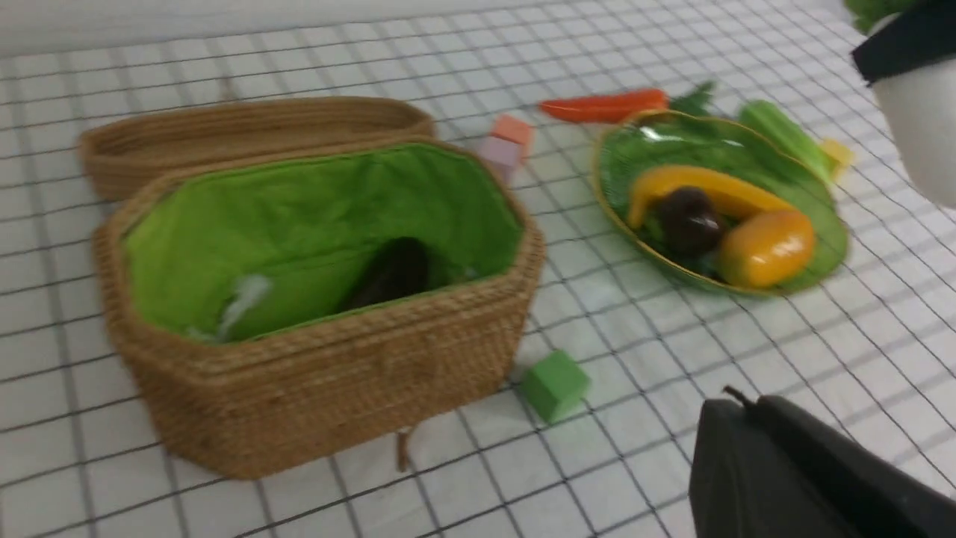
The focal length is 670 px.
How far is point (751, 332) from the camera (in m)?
0.601
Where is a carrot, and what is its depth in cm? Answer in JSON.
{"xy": [602, 109], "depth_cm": 75.8}
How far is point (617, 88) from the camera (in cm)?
83.8
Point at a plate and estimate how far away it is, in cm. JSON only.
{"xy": [665, 137], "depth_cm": 73.6}
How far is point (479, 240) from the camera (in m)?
0.499
